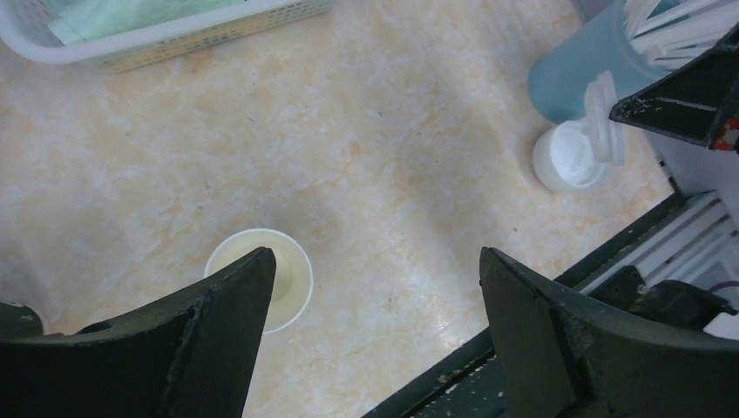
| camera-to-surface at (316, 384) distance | 0.42 m |
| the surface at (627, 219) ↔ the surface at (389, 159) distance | 0.38 m |
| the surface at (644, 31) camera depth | 0.40 m |
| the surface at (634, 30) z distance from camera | 0.39 m |
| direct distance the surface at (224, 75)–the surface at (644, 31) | 0.47 m |
